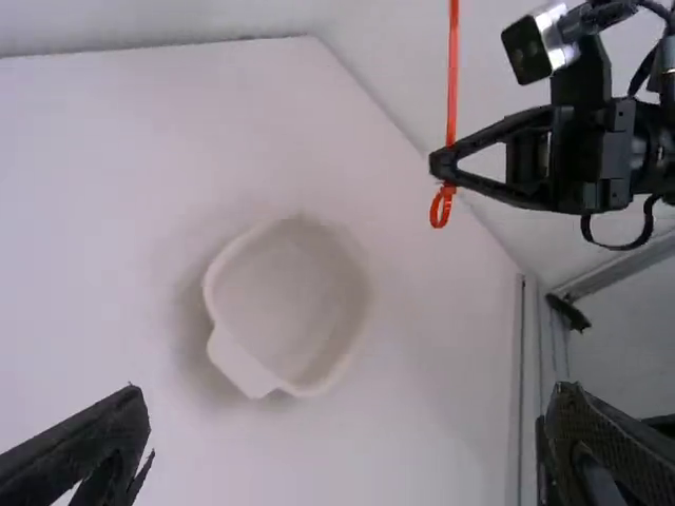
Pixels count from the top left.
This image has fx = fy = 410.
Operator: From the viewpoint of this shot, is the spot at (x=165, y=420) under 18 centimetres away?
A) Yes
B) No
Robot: B) No
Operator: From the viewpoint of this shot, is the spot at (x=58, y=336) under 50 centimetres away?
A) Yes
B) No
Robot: A) Yes
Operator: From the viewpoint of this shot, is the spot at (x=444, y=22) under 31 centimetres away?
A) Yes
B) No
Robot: B) No
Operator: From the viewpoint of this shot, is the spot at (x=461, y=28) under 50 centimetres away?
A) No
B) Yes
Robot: A) No
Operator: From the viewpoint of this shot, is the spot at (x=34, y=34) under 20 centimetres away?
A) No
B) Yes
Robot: A) No
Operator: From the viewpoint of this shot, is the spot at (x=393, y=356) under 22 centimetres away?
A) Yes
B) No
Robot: B) No
